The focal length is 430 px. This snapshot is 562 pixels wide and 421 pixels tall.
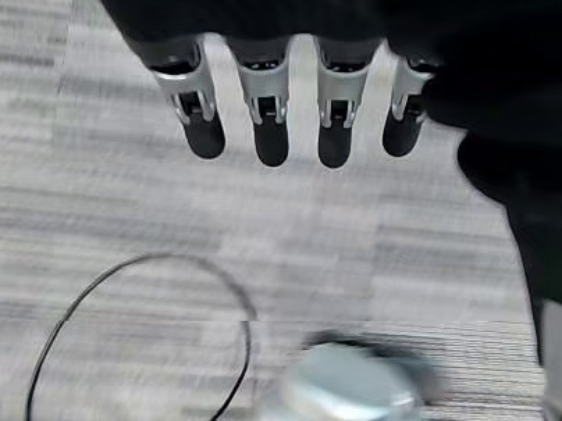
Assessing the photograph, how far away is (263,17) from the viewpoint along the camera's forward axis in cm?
8.1

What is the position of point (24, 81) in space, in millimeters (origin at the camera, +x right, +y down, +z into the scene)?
(-343, -171, 659)

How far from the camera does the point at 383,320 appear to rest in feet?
1.92

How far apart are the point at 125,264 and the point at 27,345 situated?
16.2cm

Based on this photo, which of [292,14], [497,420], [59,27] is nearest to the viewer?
[292,14]

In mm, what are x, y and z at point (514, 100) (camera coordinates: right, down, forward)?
(28, -13, 52)

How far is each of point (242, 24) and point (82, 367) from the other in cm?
62.0

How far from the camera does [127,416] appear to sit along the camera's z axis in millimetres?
584

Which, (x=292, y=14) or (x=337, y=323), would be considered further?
(x=337, y=323)

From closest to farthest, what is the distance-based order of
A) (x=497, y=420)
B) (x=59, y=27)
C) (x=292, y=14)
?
1. (x=292, y=14)
2. (x=497, y=420)
3. (x=59, y=27)

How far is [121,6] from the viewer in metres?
0.09

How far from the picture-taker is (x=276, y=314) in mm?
593

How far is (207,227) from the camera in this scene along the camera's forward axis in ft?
2.02

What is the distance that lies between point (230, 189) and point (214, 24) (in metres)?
0.54

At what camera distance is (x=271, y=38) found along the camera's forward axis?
0.09 m

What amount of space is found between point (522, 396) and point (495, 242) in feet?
0.74

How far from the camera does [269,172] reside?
62.5 centimetres

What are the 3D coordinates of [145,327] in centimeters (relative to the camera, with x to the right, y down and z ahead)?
(-18.1, 15.9, 59.9)

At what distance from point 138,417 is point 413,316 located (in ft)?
1.30

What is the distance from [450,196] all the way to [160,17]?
587mm

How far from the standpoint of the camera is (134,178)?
0.63 m

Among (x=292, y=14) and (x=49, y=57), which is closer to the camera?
(x=292, y=14)
